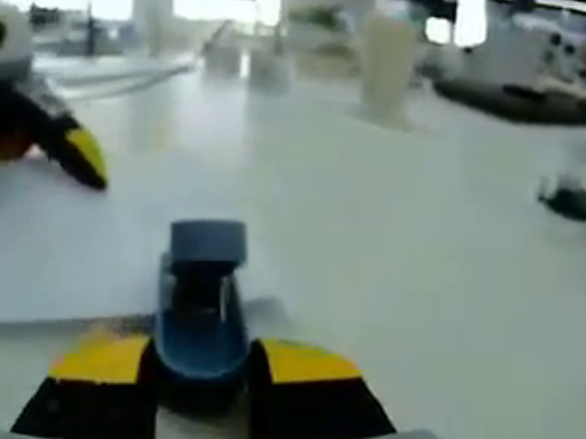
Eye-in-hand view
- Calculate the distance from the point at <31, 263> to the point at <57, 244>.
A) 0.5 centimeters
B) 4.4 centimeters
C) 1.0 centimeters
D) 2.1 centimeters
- D
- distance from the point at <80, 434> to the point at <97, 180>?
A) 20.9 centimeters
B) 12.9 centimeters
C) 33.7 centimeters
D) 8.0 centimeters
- A
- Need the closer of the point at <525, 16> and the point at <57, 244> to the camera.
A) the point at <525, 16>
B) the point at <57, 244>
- B
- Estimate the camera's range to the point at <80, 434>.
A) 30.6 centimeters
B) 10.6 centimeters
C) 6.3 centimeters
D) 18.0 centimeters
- C
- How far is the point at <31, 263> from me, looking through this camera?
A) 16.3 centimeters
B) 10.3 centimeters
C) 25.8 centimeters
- A
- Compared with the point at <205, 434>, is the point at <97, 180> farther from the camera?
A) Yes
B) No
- A
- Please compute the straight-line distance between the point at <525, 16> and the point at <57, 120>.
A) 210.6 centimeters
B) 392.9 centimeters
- B
